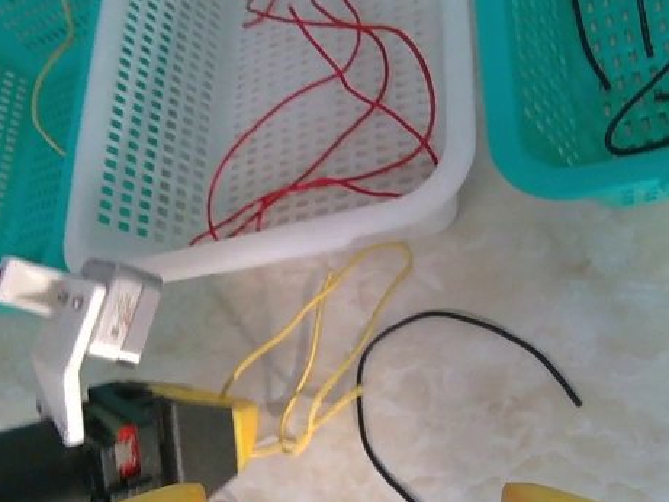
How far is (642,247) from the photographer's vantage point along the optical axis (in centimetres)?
30.1

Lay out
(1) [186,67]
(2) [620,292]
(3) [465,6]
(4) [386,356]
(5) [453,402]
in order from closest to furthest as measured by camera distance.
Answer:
(3) [465,6] → (2) [620,292] → (5) [453,402] → (4) [386,356] → (1) [186,67]

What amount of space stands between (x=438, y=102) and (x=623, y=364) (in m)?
0.20

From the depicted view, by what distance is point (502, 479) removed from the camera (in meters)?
0.29

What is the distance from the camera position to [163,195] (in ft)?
1.39

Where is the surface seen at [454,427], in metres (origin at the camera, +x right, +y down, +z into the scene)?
(0.068, 0.100, 0.315)

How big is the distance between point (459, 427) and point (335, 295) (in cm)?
12.0

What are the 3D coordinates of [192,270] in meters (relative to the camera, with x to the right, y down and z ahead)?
(-0.076, 0.011, 0.308)

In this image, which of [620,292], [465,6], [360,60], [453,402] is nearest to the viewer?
[465,6]

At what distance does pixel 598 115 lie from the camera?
0.33 m

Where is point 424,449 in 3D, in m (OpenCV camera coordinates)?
(0.052, 0.114, 0.318)

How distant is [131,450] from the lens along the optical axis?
23.0 centimetres

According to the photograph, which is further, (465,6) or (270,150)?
(270,150)

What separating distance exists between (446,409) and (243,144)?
0.864 ft

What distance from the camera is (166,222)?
420 millimetres

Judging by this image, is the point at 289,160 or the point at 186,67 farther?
the point at 186,67

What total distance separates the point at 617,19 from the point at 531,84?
121mm

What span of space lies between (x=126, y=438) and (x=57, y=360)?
0.140 ft

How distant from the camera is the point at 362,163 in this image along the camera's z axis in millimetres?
400

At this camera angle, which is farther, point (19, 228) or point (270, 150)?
point (19, 228)

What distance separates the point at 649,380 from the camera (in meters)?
0.28

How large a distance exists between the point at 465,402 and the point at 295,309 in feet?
0.44

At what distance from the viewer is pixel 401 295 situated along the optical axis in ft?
1.18
